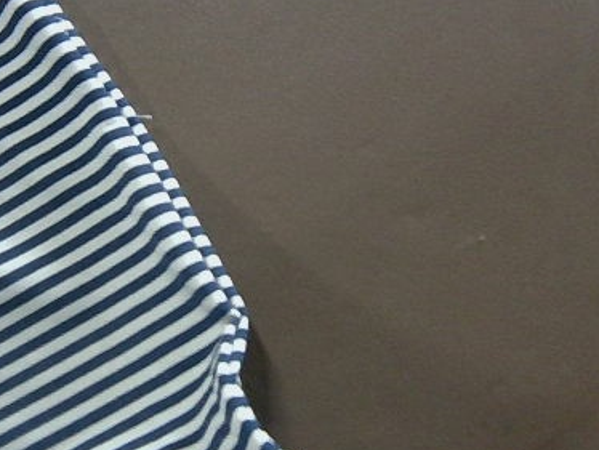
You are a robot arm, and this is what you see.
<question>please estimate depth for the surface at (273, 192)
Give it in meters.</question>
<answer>0.203</answer>
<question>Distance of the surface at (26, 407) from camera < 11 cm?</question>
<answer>nope</answer>
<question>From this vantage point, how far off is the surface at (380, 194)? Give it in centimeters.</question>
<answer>20.1</answer>
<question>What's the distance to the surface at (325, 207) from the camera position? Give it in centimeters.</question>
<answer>20.2</answer>
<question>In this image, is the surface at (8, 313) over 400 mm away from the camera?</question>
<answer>nope</answer>
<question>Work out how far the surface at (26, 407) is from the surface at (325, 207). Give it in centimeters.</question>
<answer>9.7</answer>
